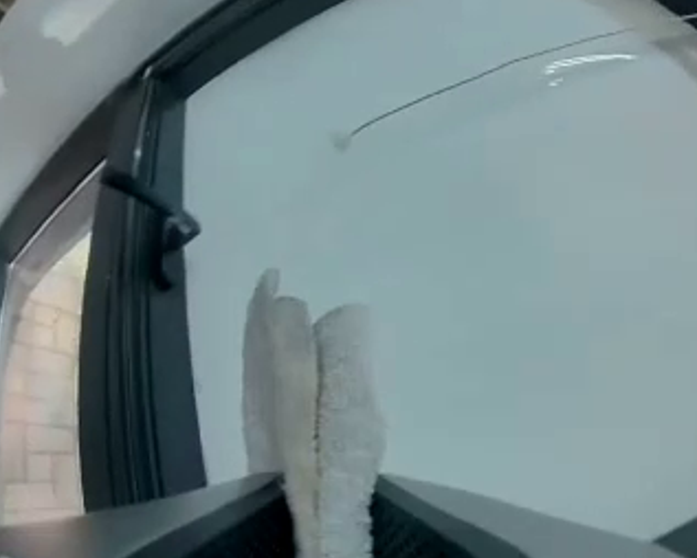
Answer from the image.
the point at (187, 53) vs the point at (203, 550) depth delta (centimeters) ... 44
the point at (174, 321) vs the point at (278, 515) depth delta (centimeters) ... 23
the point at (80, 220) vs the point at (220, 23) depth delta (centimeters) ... 24
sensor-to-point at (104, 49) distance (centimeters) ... 48
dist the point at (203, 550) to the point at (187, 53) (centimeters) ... 68
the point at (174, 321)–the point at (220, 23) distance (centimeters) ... 51
